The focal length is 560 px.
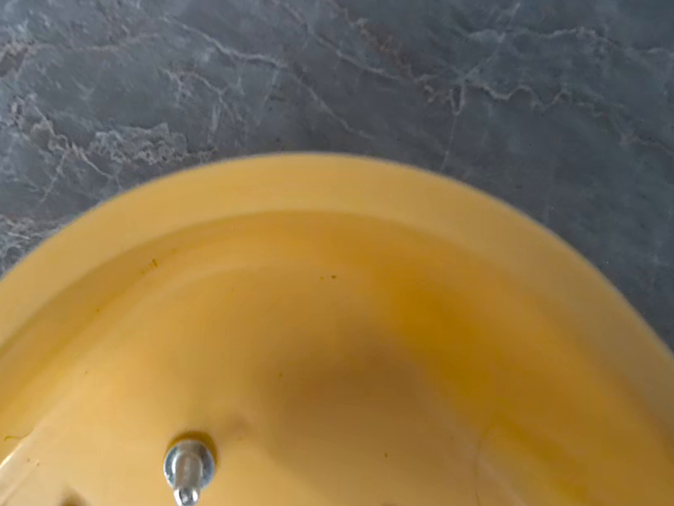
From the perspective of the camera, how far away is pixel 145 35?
0.389 feet

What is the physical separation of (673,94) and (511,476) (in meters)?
0.088

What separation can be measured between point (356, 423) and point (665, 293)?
7.8cm

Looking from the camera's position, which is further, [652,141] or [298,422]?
[652,141]

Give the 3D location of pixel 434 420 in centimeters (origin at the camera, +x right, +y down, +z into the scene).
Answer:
(2.0, 3.6, 13.5)

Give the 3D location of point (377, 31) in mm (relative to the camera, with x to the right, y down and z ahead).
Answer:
(7, -46, 132)

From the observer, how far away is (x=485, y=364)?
13.6 centimetres

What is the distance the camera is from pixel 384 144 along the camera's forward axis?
0.134 m

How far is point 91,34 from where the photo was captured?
0.116 metres

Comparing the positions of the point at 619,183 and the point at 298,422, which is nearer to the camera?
the point at 298,422

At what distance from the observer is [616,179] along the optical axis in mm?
148

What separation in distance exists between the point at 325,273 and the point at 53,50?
0.251 ft

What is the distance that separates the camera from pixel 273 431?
0.126 metres

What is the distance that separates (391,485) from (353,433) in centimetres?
1.5

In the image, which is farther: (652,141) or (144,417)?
(652,141)

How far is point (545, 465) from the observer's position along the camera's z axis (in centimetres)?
14.2

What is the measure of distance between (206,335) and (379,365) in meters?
0.039

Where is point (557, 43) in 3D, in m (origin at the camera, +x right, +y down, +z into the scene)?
(0.046, -0.043, 0.142)

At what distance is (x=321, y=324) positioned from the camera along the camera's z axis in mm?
127

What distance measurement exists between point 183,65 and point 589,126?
93mm

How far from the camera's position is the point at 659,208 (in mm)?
151
